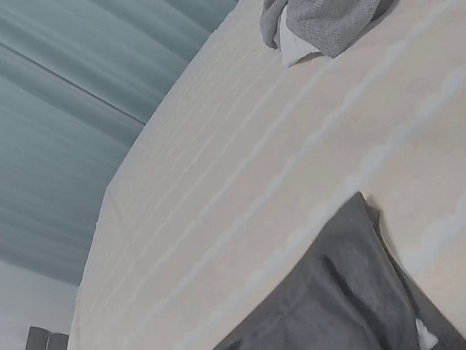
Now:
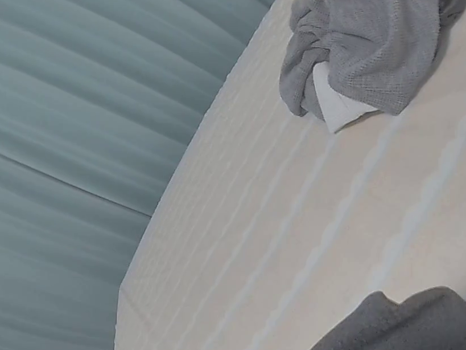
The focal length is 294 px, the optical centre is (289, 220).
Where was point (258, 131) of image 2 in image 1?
[242, 57]
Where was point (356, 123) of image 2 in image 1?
[304, 61]
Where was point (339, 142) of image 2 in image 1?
[288, 75]
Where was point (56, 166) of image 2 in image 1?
[63, 66]
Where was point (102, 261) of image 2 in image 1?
[94, 163]
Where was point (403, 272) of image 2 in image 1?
[290, 182]
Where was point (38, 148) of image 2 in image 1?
[48, 46]
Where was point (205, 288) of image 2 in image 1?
[167, 187]
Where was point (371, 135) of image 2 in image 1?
[310, 72]
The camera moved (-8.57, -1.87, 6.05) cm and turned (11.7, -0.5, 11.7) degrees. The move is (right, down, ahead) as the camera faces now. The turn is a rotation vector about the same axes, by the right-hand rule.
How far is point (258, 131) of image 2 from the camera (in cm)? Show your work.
Match in image 1: (242, 57)
Lens distortion: too large to triangulate
Depth ≈ 54.9 cm
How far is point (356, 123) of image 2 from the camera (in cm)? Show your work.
Match in image 1: (304, 61)
Lens distortion: too large to triangulate
Depth ≈ 32.0 cm
